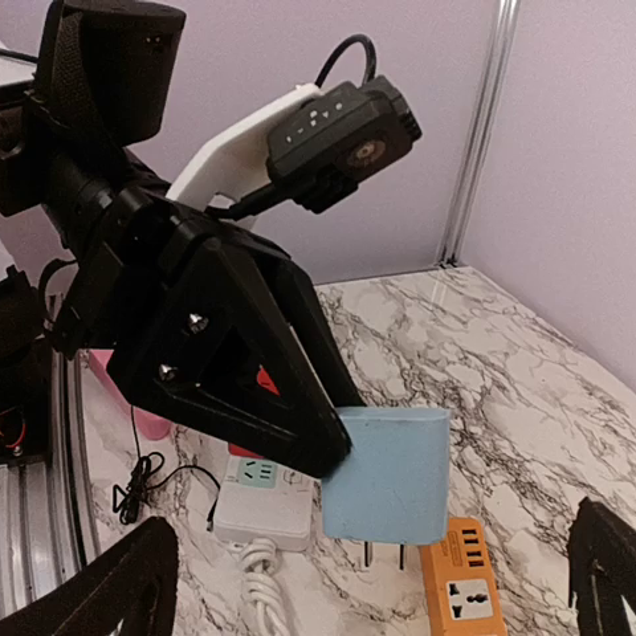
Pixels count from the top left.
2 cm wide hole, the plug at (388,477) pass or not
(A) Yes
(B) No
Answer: B
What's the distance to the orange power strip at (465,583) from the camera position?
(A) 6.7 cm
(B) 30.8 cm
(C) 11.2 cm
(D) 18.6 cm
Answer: B
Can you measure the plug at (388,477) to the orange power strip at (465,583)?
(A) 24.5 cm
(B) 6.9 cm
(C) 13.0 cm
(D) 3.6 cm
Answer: A
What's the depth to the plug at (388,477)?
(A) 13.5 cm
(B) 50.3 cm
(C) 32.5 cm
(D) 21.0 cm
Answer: A
